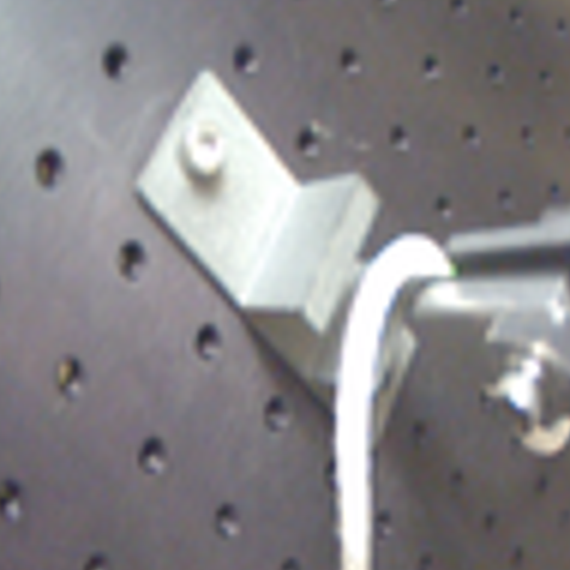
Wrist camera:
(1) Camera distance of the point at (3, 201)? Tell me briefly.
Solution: The estimated depth of the point at (3, 201) from the camera is 12.3 cm.
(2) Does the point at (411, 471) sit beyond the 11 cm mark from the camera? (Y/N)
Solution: Y
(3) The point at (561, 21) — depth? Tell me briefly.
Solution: The z-distance from the camera to the point at (561, 21) is 24.1 cm.
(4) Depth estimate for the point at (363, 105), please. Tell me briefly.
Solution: Along the camera's viewing axis, the point at (363, 105) is 17.7 cm out.
